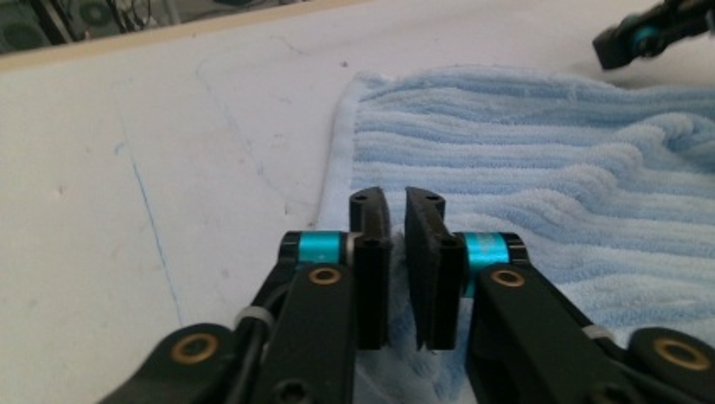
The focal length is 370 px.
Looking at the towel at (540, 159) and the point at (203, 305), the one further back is the towel at (540, 159).
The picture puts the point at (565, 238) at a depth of fifteen centimetres.
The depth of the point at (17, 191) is seventeen centimetres.
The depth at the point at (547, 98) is twenty-one centimetres.
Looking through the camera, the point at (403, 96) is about twenty-one centimetres away.
